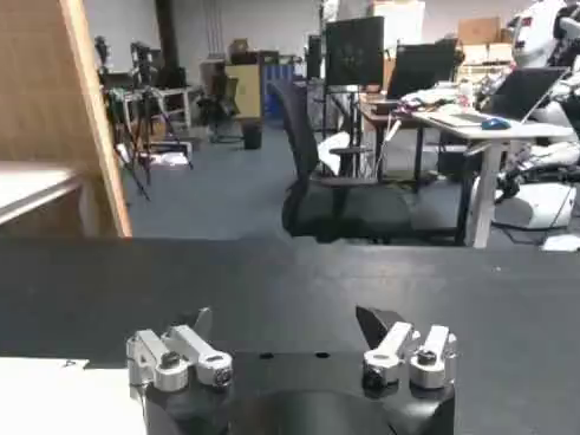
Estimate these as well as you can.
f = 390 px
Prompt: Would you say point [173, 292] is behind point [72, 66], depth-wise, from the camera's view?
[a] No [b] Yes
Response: [a]

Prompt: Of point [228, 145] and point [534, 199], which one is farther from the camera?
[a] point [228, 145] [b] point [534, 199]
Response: [a]

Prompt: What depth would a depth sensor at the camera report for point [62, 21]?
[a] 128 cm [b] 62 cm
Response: [a]

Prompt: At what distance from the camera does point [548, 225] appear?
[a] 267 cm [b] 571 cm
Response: [a]

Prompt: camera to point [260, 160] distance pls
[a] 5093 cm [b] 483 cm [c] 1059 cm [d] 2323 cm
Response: [b]

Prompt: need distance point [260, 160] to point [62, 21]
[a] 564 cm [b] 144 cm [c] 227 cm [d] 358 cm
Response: [d]

